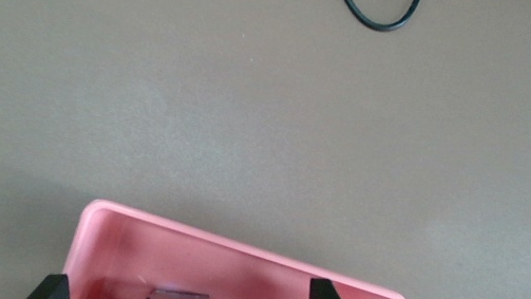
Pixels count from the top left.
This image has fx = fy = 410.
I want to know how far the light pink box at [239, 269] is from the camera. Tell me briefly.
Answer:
23.6 cm or so.
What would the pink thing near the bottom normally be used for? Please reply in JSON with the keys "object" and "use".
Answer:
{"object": "pink open-topped container", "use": "holding or storing small items"}
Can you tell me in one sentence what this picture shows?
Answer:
A wrist or gripper camera looks down at a plain greyish surface with part of a pink open-topped container at the bottom, a dark item inside it, and a black curved loop at the top edge.
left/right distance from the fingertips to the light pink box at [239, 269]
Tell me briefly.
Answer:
For the light pink box at [239, 269]: 2.2 cm to the right.
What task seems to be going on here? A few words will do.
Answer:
Possibly reaching into a container
